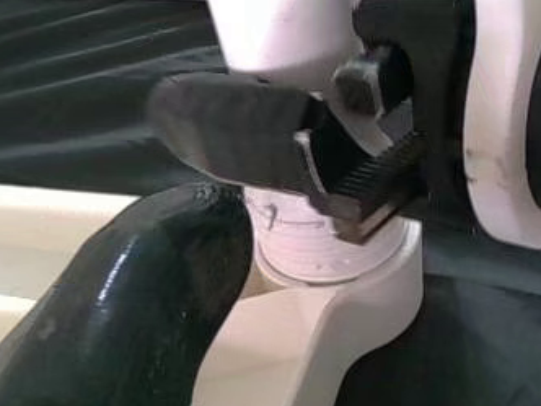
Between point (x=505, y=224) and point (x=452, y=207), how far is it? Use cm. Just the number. 1.2
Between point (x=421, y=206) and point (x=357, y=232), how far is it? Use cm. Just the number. 1.9
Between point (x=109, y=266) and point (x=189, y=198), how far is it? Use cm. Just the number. 1.9
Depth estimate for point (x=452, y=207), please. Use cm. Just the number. 13.4
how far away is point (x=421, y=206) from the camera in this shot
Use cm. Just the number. 13.9
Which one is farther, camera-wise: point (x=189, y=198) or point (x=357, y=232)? point (x=357, y=232)
